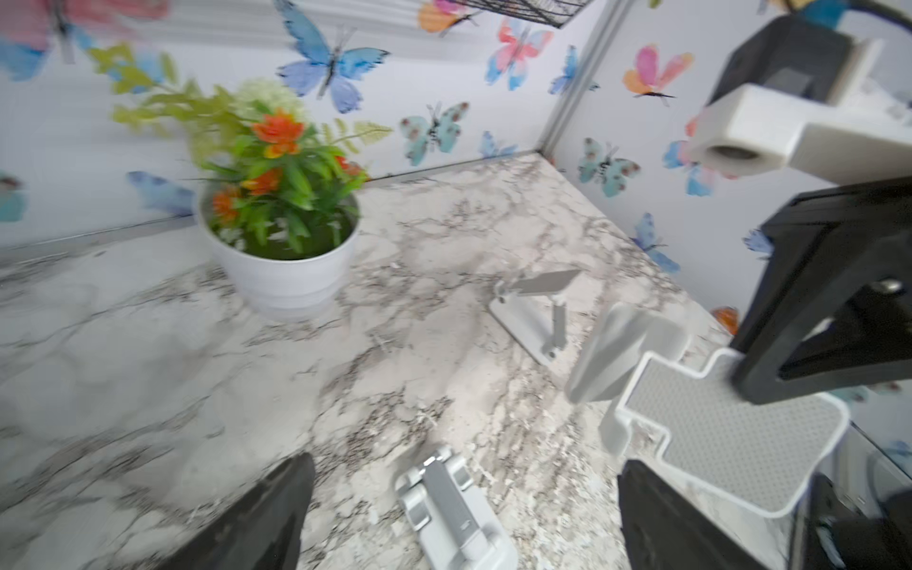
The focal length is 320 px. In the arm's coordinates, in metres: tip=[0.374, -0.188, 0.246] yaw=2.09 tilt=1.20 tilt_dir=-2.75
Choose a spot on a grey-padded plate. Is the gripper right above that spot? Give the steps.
Grey-padded plate: pixel (752, 450)
Where the gripper would land: (369, 544)
Error right in the picture ≈ 0.143 m
Error up in the picture ≈ 0.021 m
Picture right, in the arm's axes = (cos(yaw), sin(yaw)) = (cos(2.09), sin(2.09)) = (-0.496, 0.868)
Picture up, in the arm's axes = (-sin(yaw), cos(yaw)) = (-0.868, -0.496)
Move = error right × picture right + error up × picture up = 0.143 × (-0.496, 0.868) + 0.021 × (-0.868, -0.496) = (-0.089, 0.114) m
Goal = tip + move = (0.374, -0.188) + (-0.089, 0.114) = (0.285, -0.074) m
Distance to move = √((-0.089)² + 0.114²) = 0.145 m
Lined up (within 0.02 m)? 0.145 ≥ 0.02, so no
